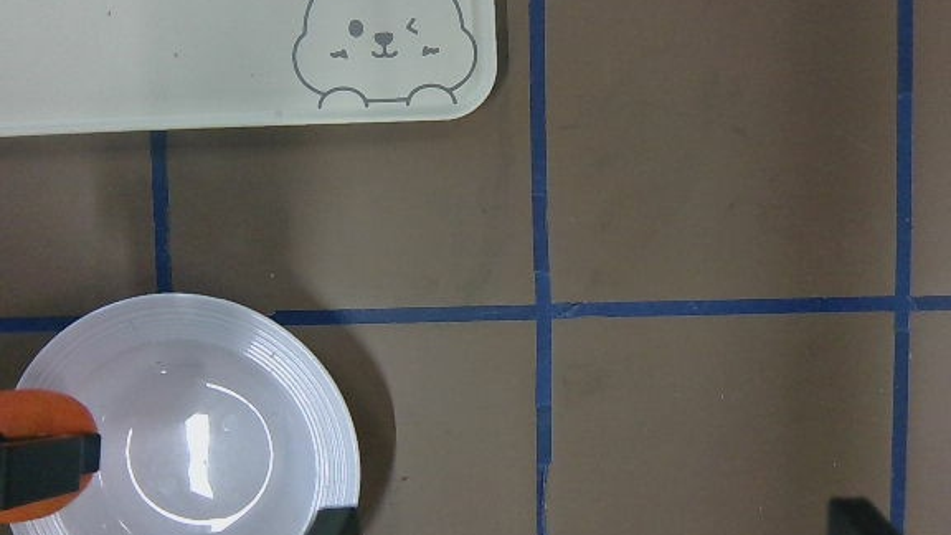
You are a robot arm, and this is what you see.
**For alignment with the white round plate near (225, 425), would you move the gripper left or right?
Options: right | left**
left

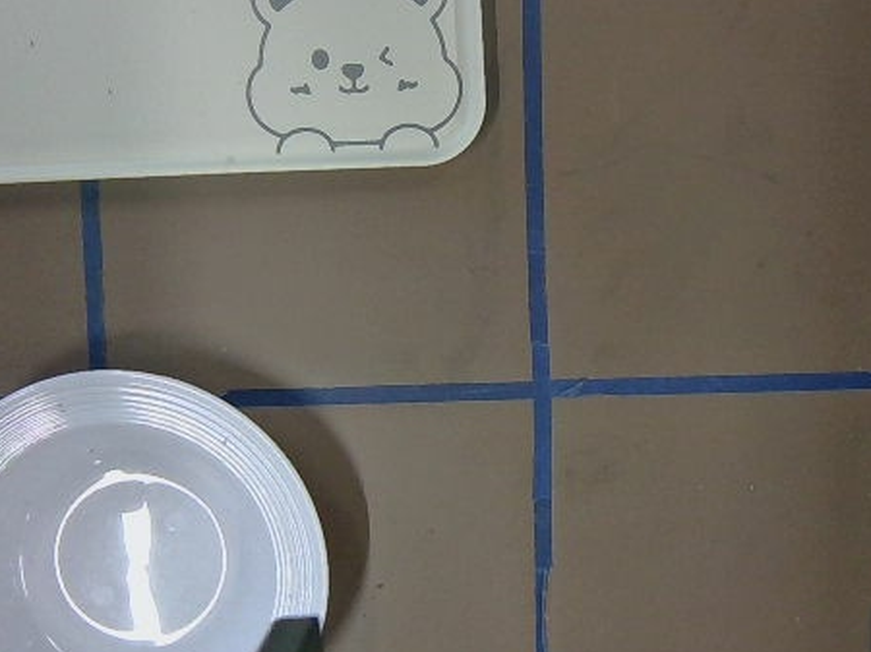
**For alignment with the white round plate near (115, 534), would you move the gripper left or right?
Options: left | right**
left

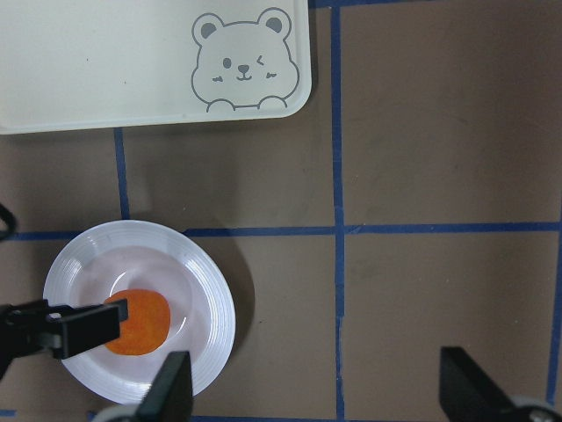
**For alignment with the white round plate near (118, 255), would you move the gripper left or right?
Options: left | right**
left

